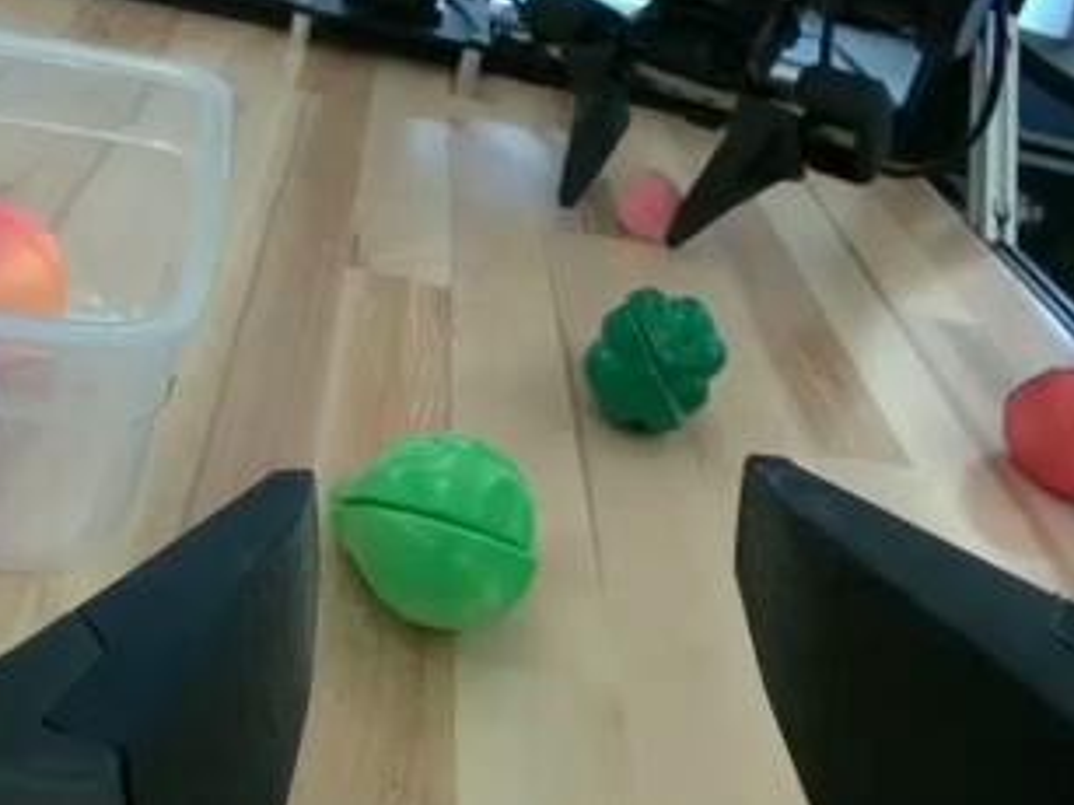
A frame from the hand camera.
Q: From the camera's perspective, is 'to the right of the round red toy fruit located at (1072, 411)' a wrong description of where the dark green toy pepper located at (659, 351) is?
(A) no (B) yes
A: (B) yes
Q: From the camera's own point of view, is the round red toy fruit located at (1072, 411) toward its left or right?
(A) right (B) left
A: (A) right
